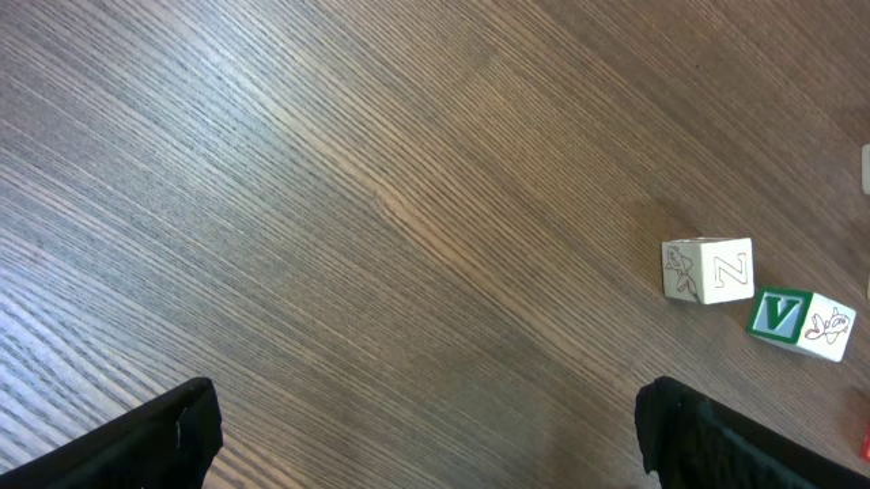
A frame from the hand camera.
Q1. my fingertips and the small wooden cube located at x=704, y=262: how far apart? Reply in plain English.
A1. From the end effector fingertips to the small wooden cube located at x=704, y=262 it is 17.6 centimetres.

